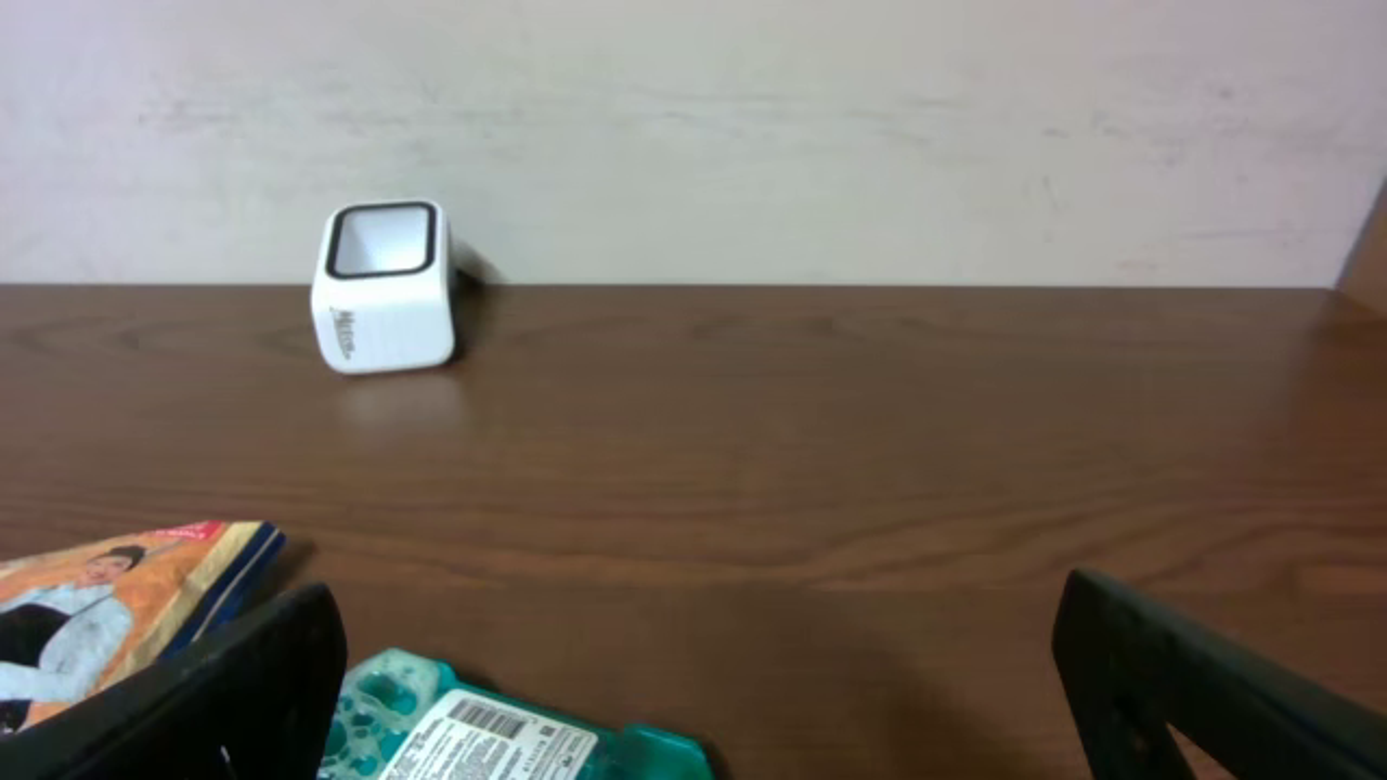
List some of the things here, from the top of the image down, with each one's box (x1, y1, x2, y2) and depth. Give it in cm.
white cube device: [310, 202, 455, 375], 44.9 cm
teal plastic package: [319, 650, 713, 780], 22.2 cm

